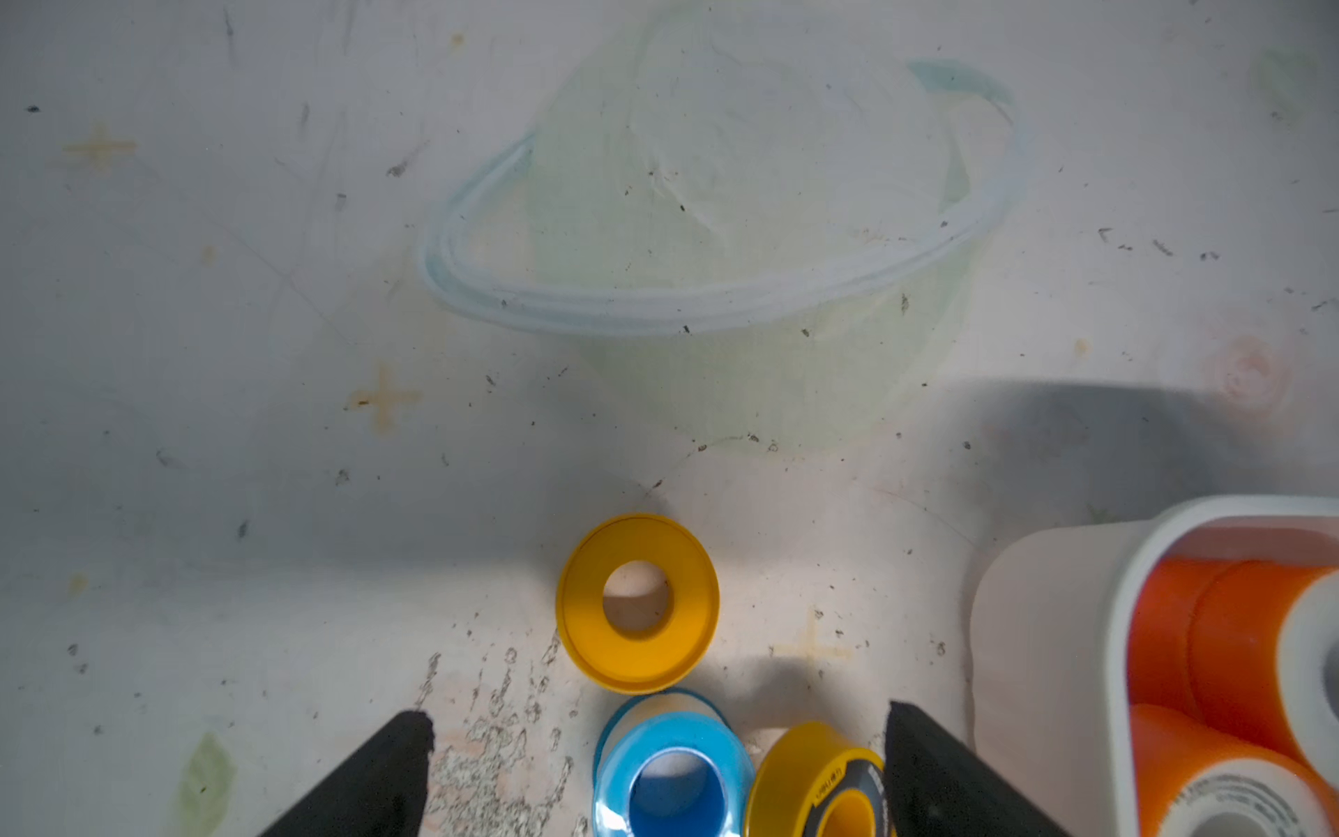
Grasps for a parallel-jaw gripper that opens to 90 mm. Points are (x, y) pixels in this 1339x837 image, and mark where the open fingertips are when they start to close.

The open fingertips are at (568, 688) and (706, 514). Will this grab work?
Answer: Yes

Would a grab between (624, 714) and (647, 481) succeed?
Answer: No

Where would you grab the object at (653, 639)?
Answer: [[535, 644], [730, 548]]

